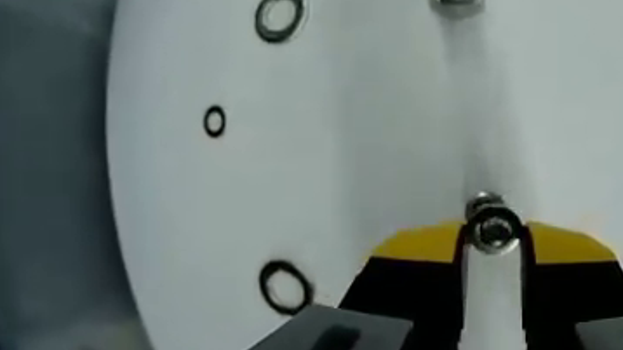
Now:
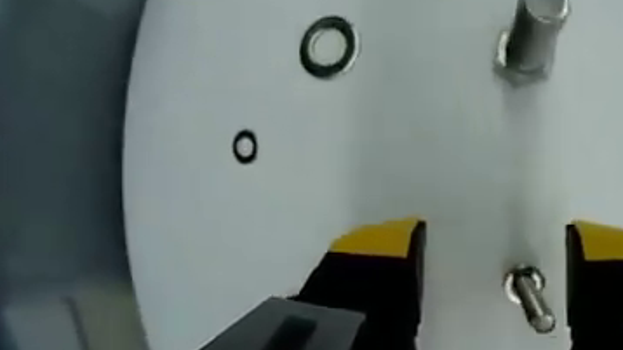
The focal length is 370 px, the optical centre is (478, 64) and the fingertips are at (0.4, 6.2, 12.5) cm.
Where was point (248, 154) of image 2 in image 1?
[218, 128]
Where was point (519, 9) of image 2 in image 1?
out of view
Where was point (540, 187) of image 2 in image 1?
[489, 116]
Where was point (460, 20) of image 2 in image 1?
out of view
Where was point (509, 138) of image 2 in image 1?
[452, 70]
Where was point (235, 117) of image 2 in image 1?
[204, 95]
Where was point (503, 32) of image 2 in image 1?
out of view
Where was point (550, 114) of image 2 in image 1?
[490, 41]
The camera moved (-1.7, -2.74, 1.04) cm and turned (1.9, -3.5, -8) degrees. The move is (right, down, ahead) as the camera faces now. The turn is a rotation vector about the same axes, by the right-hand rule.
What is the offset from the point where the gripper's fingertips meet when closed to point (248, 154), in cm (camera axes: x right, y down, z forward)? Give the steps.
Same point in image 1: (218, 128)
Lens distortion: too large to triangulate
Depth: about 16.9 cm
Right of the camera: about -12.5 cm
Down from the camera: about 4.9 cm
Offset = (right, down, depth) - fingertips = (-12.5, 4.9, 16.9) - (0.4, 6.2, 12.5) = (-12.9, -1.3, 4.4) cm
Between the fingers? no
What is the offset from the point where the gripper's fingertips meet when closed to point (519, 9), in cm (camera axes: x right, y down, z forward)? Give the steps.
Same point in image 1: out of view, so can't triangulate
Depth: about 13.3 cm
Right of the camera = (x - centre x) * depth / focal length = (519 - 478) * 13.3 / 370 = 1.5 cm
Down from the camera = (y - centre y) * depth / focal length = (9 - 64) * 13.3 / 370 = -2.0 cm
Offset = (right, down, depth) - fingertips = (1.5, -2.0, 13.3) - (0.4, 6.2, 12.5) = (1.1, -8.2, 0.8) cm
Between the fingers? no
